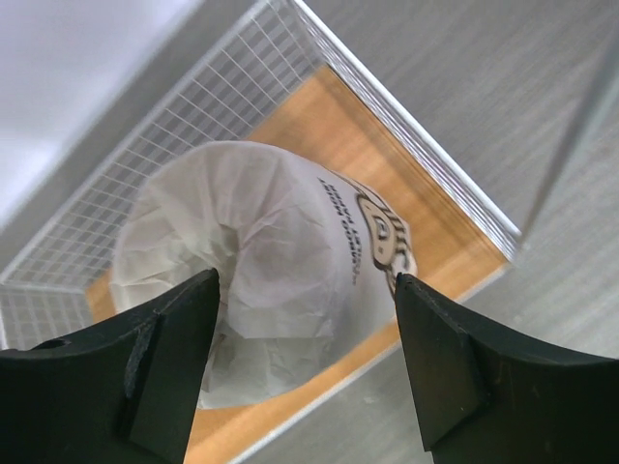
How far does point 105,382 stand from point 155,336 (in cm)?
2.1

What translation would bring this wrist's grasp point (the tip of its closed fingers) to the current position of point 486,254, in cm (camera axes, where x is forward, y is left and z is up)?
(6.9, -10.4, 0.4)

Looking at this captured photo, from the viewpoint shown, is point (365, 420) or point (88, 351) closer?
point (88, 351)

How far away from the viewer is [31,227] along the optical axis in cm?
41.5

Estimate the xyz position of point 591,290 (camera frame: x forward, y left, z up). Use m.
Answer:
(0.196, -0.147, -0.031)

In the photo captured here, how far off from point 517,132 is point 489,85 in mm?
37

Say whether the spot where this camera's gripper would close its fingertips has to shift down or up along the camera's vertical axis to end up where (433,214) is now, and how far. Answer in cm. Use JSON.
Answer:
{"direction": "up", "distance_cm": 2.9}

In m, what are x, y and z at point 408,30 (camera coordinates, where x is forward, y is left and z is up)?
(0.270, -0.070, 0.144)

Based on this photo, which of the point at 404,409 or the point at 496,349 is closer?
the point at 496,349

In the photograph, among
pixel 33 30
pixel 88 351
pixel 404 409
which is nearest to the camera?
pixel 88 351

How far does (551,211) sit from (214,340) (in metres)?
0.193

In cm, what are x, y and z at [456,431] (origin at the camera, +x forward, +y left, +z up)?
(8.5, -3.3, -4.5)

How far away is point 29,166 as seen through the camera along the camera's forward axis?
0.429 meters

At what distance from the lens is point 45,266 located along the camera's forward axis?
0.335 m

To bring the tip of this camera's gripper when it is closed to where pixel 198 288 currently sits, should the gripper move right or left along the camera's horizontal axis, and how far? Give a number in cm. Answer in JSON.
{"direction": "left", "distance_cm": 3.4}

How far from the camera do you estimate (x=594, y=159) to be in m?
0.207

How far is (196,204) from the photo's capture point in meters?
0.140

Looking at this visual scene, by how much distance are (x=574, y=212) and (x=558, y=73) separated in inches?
3.34

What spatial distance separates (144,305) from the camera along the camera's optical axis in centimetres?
9.8

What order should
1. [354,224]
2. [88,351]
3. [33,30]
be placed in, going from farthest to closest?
[33,30]
[354,224]
[88,351]

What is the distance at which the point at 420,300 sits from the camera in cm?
11.3

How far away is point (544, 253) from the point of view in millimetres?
208

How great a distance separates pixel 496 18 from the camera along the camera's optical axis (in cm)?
24.4

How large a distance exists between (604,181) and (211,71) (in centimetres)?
28.7

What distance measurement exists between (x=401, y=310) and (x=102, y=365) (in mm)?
97

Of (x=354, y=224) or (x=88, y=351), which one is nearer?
(x=88, y=351)

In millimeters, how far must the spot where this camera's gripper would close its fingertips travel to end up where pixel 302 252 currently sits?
28
